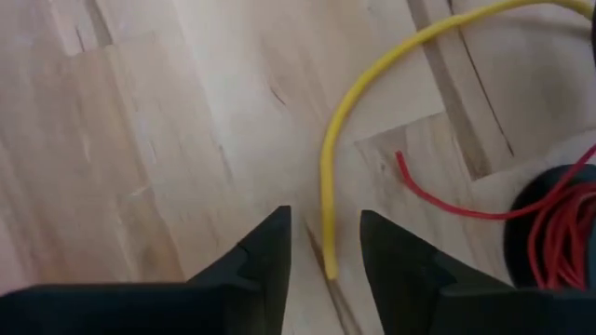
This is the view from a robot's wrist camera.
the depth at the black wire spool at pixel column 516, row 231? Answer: about 12.0 centimetres
